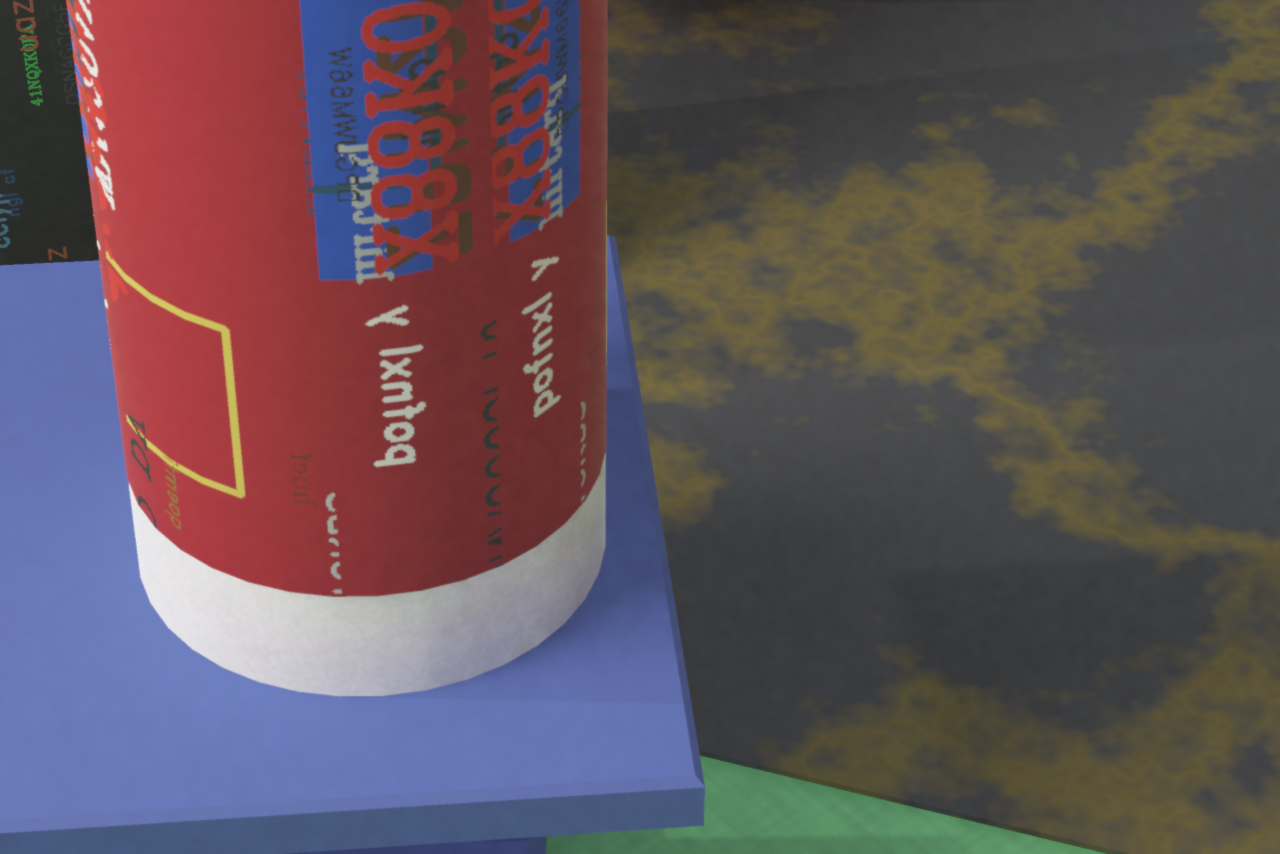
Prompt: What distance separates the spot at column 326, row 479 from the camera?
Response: about 31.3 cm

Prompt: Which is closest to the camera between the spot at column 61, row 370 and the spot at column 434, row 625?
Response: the spot at column 434, row 625

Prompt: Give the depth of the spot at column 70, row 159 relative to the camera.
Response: about 45.9 cm

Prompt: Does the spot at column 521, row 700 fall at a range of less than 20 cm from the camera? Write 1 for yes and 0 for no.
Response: 0

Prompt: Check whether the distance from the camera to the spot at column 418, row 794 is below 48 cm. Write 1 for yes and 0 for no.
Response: 1

